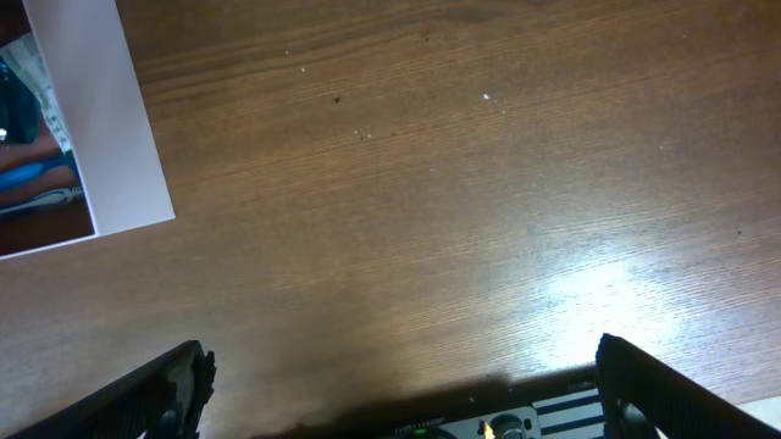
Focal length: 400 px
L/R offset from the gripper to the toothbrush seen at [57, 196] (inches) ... left by 11
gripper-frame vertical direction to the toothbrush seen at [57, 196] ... down
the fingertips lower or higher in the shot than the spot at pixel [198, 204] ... lower
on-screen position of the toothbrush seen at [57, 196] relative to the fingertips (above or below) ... above
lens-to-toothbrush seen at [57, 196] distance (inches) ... 13
